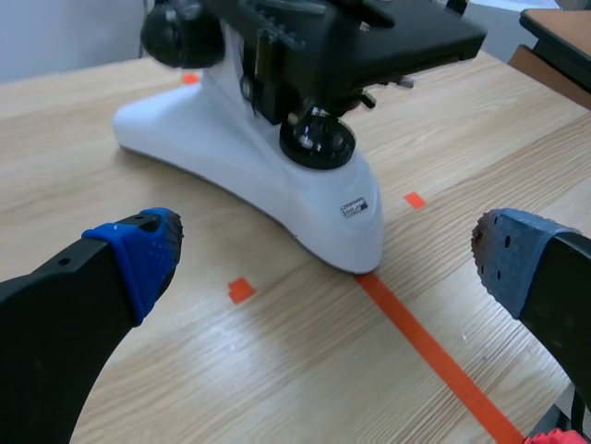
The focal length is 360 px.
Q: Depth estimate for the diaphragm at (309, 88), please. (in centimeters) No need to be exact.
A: Depth: 19 centimeters.
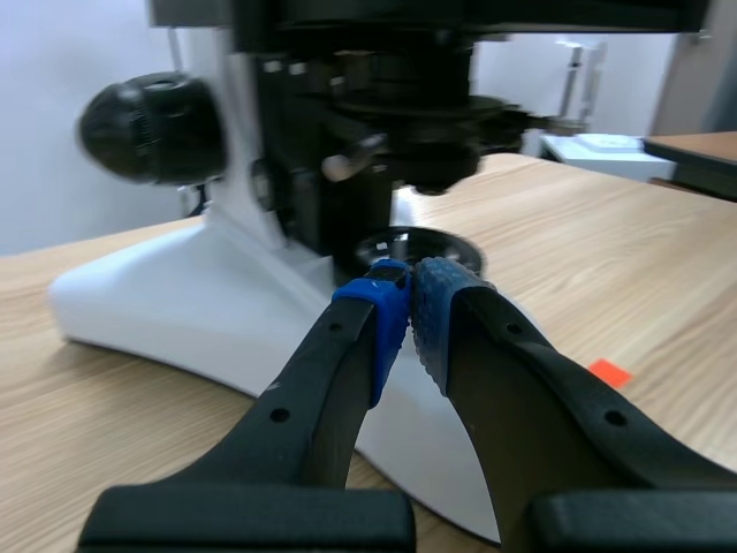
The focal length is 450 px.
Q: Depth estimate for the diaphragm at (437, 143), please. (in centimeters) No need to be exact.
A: Depth: 14 centimeters.
